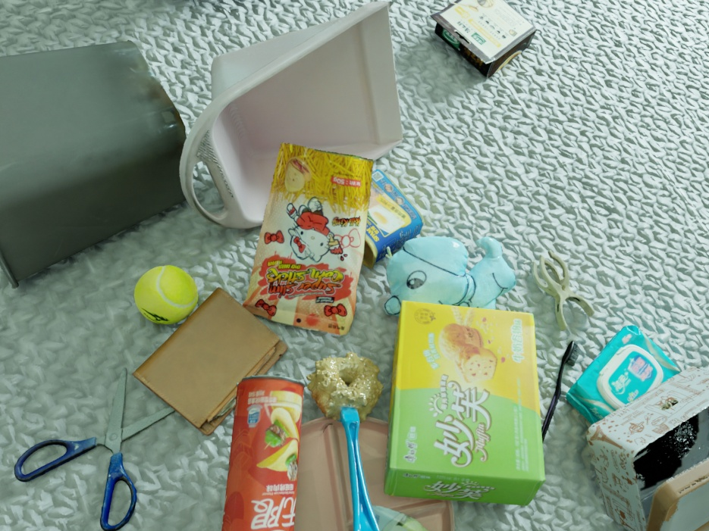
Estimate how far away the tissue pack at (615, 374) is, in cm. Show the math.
Edge pixels: (582, 416), (656, 345)
True size ≈ 12.4 cm
Apparent size = √((656 − 582)² + (416 − 345)²) = 103 px
Focal length ≈ 700 px
Distance from the camera = focal length × true size ÷ apparent size = 700 × 12.4 ÷ 103 = 84.3 cm
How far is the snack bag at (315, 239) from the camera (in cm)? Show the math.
Edge pixels: (329, 151), (294, 325)
True size ≈ 20.4 cm
Apparent size = √((329 − 294)² + (325 − 151)²) = 177 px
Distance from the camera = focal length × true size ÷ apparent size = 700 × 20.4 ÷ 177 = 80.7 cm
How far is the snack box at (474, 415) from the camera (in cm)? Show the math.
Edge pixels: (463, 306), (463, 501)
True size ≈ 21.3 cm
Apparent size = 501 − 306 = 195 px
Distance from the camera = focal length × true size ÷ apparent size = 700 × 21.3 ÷ 195 = 76.5 cm
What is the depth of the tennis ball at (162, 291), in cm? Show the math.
Edge pixels: (133, 294), (198, 294)
True size ≈ 7.2 cm
Apparent size = 198 − 133 = 65 px
Distance from the camera = focal length × true size ÷ apparent size = 700 × 7.2 ÷ 65 = 77.5 cm
